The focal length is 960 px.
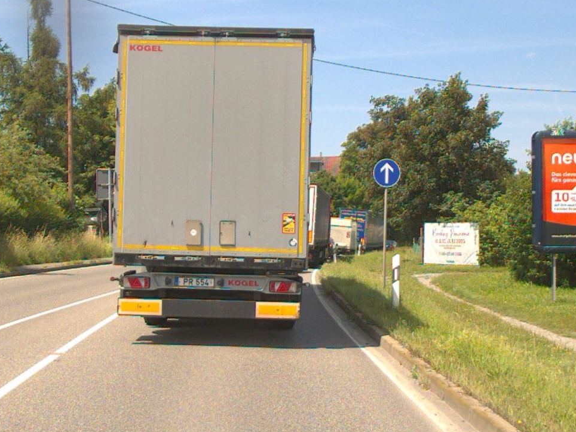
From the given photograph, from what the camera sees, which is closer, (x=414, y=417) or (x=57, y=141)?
(x=414, y=417)

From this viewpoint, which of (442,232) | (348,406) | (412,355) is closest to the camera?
(348,406)

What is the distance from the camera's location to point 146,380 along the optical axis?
31.6ft

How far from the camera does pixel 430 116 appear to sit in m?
46.6

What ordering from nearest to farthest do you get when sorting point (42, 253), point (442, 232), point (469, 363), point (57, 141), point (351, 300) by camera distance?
point (469, 363), point (351, 300), point (42, 253), point (442, 232), point (57, 141)

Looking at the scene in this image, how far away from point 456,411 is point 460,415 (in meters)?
0.23

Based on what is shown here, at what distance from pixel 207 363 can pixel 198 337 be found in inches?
101

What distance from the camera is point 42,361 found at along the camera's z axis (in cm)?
1083

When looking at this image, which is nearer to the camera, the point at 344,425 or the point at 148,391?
the point at 344,425

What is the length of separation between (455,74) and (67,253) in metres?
22.0

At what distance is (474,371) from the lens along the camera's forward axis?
31.2ft

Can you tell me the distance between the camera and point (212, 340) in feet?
42.7

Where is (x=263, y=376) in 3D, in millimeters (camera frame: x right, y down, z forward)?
(-258, 1600, 10090)

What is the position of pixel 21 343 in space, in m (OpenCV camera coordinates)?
(-3.44, 1.57, 12.28)

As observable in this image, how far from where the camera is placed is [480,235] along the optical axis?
4162cm

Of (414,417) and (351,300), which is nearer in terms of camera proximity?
(414,417)

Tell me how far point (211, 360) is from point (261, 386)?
1.92m

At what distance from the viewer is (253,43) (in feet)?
40.6

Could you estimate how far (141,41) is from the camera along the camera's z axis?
487 inches

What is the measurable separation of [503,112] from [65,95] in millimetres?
23523

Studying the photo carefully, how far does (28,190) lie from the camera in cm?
3629

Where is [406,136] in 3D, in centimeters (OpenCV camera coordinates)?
(577, -371, 4753)

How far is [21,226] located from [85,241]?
568cm
